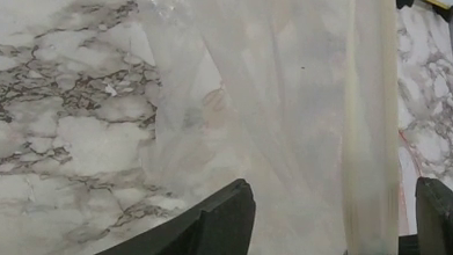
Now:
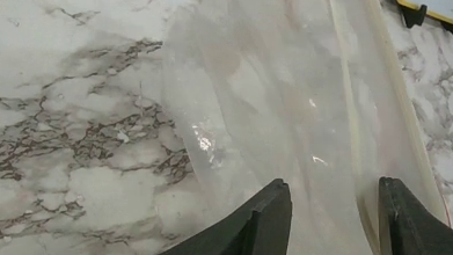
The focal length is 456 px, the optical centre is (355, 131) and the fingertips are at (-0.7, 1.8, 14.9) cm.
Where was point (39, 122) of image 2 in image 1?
[31, 69]
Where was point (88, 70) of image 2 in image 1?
[79, 24]
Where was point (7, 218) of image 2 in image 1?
out of view
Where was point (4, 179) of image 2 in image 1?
out of view
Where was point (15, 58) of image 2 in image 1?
[10, 7]
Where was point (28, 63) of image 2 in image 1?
[22, 13]
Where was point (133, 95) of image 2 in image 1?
[122, 52]
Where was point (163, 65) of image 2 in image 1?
[153, 25]
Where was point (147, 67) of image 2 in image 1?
[137, 26]
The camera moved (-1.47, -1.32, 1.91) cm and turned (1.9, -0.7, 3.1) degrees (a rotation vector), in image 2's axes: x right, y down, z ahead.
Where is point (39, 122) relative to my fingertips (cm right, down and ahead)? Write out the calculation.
Same point in image 1: (31, 69)
Lens distortion: small
With the camera's turn undone = (31, 69) rotated by (-1.9, 0.7, -3.1) degrees = (38, 102)
Parallax in y = 102 - 122 = -20 px
Pixels from centre = 102 - 131 = -29 px
Depth = (focal length × move down - pixels from centre × move ahead) / parallax = (456 × (-1.32) - (-29) × 1.91) / (-20) = (-601.92 - (-55.39)) / (-20) = -546.53 / (-20) = 27.3 cm
Right of the camera ≈ -19.1 cm
Down from the camera ≈ -0.6 cm
From the fingertips = (right, down, depth) - fingertips = (-19.1, -0.6, 27.3) - (-0.7, 1.8, 14.9) = (-18.4, -2.4, 12.4) cm
Between the fingers? no
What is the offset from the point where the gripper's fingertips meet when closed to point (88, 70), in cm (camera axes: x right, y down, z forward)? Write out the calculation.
Same point in image 1: (79, 24)
Lens distortion: small
With the camera's turn undone = (79, 24) rotated by (-1.9, 0.7, -3.1) degrees = (83, 55)
Parallax in y = 55 - 70 = -15 px
Pixels from centre = 55 - 131 = -76 px
Depth = (focal length × move down - pixels from centre × move ahead) / parallax = (456 × (-1.32) - (-76) × 1.91) / (-15) = (-601.92 - (-145.16)) / (-15) = -456.76 / (-15) = 30.5 cm
Right of the camera ≈ -18.1 cm
Down from the camera ≈ -4.1 cm
From the fingertips = (right, down, depth) - fingertips = (-18.1, -4.1, 30.5) - (-0.7, 1.8, 14.9) = (-17.4, -5.9, 15.6) cm
Between the fingers? no
